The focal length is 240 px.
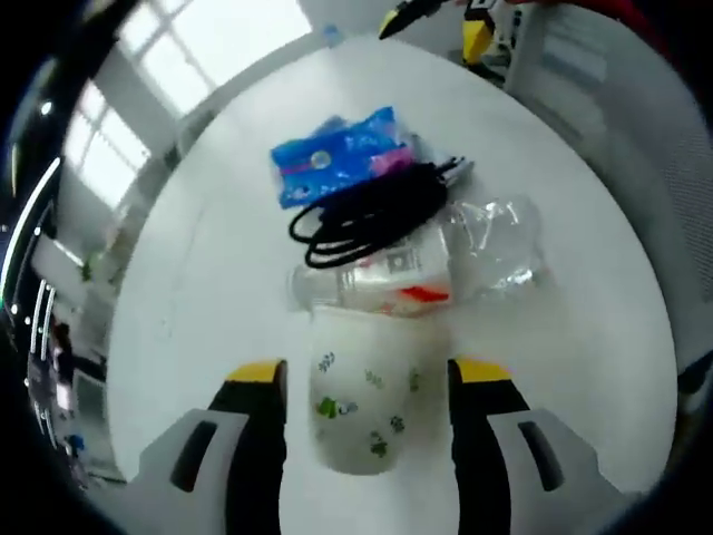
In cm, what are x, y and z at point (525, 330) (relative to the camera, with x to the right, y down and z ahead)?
(10.3, 4.5, 12.3)

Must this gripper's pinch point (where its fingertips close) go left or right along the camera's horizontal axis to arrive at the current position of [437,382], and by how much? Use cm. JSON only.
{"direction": "right", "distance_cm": 4.7}

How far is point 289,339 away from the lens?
0.588ft

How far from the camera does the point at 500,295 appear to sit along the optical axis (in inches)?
5.49

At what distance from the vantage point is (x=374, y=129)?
0.665 ft

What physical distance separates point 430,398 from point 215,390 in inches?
8.08

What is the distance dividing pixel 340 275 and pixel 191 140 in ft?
5.00

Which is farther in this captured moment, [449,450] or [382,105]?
[382,105]

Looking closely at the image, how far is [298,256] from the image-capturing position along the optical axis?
217mm

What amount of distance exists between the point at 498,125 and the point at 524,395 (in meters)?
0.27

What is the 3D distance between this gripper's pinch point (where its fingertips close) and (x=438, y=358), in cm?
5.1

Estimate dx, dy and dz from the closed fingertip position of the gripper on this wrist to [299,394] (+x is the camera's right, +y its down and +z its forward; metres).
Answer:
(-0.048, 0.050, 0.029)

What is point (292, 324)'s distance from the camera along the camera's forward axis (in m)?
0.18

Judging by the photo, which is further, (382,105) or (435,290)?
(382,105)

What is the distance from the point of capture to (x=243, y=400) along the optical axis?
2.71 inches

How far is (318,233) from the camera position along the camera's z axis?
140 mm

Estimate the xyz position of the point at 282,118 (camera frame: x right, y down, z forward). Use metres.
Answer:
(-0.192, -0.327, 0.449)

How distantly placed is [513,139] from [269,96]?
88.6 centimetres

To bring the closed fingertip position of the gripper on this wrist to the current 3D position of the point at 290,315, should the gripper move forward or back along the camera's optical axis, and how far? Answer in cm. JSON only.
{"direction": "forward", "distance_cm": 6.5}

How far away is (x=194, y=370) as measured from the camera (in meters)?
0.20

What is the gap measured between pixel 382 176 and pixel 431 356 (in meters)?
0.14

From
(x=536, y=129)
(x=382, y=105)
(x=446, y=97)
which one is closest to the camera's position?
(x=536, y=129)

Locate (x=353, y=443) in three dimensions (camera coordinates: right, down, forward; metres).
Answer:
(-0.005, 0.081, 0.082)

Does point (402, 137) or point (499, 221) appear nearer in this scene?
point (499, 221)

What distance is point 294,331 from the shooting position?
0.593 feet

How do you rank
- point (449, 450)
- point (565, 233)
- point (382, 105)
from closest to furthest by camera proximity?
point (449, 450), point (565, 233), point (382, 105)

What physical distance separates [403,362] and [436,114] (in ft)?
0.98
